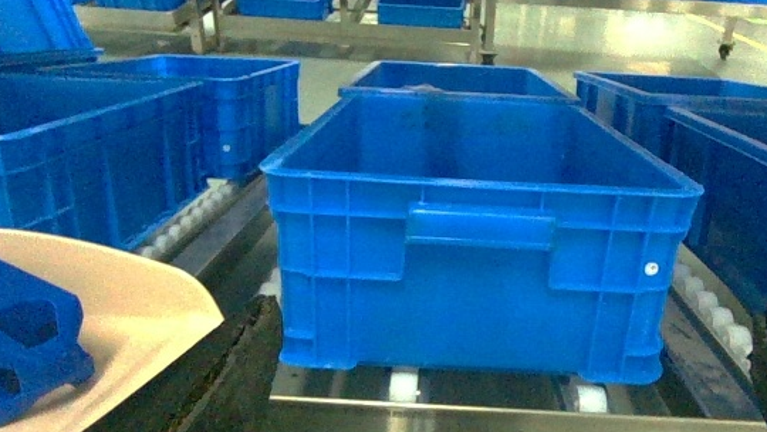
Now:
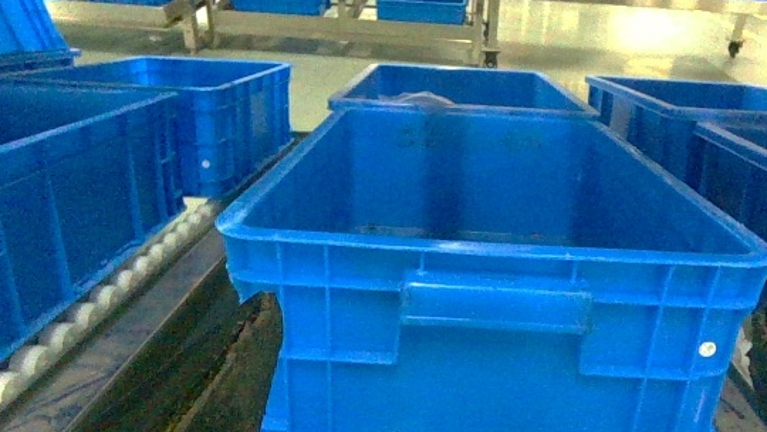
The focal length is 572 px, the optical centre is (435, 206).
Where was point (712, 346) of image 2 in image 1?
[655, 266]
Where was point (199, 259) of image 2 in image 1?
[227, 223]
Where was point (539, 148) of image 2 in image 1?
[526, 130]
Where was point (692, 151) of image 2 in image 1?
[663, 132]
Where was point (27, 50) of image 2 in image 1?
[57, 48]
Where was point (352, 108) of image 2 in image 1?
[360, 94]
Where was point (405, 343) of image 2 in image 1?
[410, 263]
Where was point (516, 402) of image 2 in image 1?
[499, 314]
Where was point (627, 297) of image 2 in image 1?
[584, 223]
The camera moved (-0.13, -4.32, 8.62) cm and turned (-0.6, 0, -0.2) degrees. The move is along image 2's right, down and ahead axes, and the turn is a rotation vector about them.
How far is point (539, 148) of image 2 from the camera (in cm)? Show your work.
In image 1: (526, 130)
Lens distortion: small
With the camera's turn undone = (526, 130) rotated by (0.6, 0, 0.2) degrees = (526, 124)
Disparity in y = 124 - 148 = -24 px
Pixels from centre = 124 - 206 = -82 px
Depth = (focal length * move down - pixels from centre * move ahead) / disparity = (572 * (-4.32) - (-82) * 8.62) / (-24) = (-2471.04 - (-706.84)) / (-24) = -1764.2 / (-24) = 73.5 cm
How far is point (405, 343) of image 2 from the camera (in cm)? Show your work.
In image 1: (410, 263)
Lens distortion: small
With the camera's turn undone = (410, 263) rotated by (0.6, 0, 0.2) degrees = (410, 257)
Disparity in y = 257 - 343 = -86 px
Pixels from centre = 257 - 206 = 51 px
Depth = (focal length * move down - pixels from centre * move ahead) / disparity = (572 * (-4.32) - 51 * 8.62) / (-86) = (-2471.04 - 439.62) / (-86) = -2910.66 / (-86) = 33.8 cm
